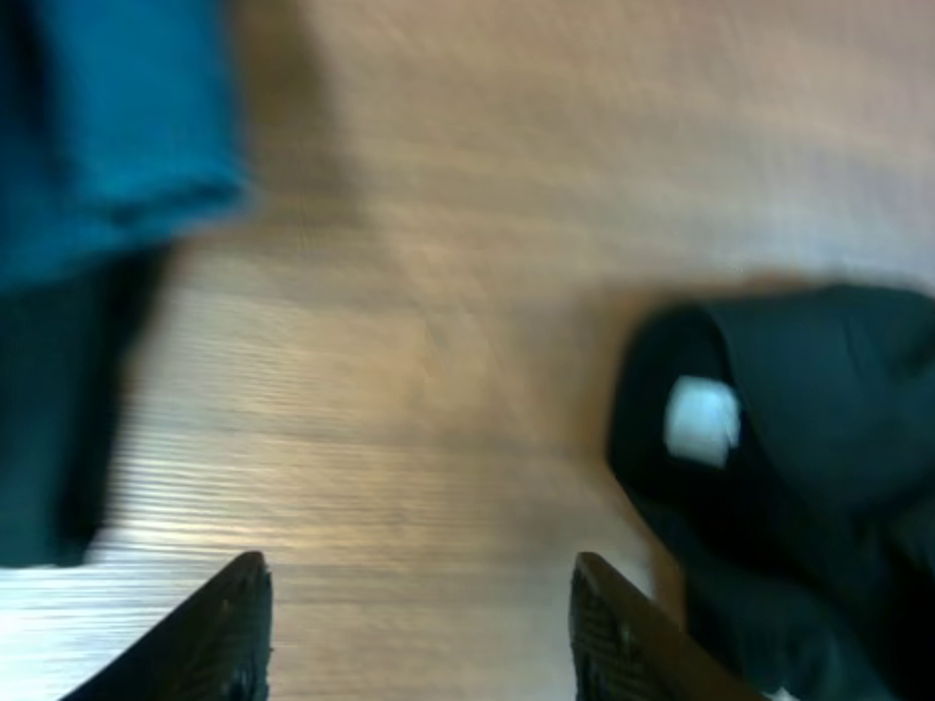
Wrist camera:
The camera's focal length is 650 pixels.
Q: Compared with the left side of the image, does the right side show less or more of the black garment at (864, 541)? Format: JSON
A: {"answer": "more"}
Q: For the white tag at (699, 423) to stay on its side of the gripper but get farther away, must it move left or right in the camera's view? Format: JSON
A: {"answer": "right"}
Q: If an object at the centre and the black garment at (864, 541) were listed from left to right, would the black garment at (864, 541) be listed before or after the centre object? Format: JSON
A: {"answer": "after"}
